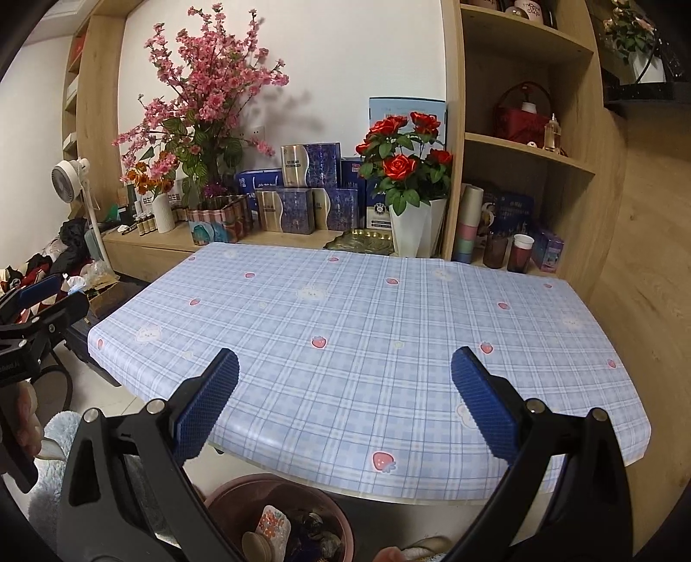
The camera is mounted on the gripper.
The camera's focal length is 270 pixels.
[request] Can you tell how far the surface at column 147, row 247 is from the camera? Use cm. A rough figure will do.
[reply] 103 cm
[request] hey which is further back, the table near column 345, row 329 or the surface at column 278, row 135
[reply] the surface at column 278, row 135
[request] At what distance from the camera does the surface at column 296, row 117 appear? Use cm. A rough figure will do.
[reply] 96 cm
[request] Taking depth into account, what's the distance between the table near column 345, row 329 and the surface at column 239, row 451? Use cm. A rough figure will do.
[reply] 28 cm
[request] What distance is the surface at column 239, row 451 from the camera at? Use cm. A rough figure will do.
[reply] 28 cm
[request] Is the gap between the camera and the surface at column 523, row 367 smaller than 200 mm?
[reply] no
